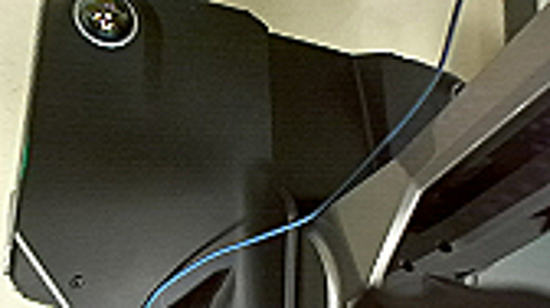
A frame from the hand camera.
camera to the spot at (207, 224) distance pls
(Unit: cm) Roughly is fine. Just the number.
29
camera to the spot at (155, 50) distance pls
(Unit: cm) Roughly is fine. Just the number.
30
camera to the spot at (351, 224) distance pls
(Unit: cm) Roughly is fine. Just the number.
28
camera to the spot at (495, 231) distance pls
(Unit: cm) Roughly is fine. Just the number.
20
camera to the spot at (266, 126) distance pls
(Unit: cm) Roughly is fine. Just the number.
34
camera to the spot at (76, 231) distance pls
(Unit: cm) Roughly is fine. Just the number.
25
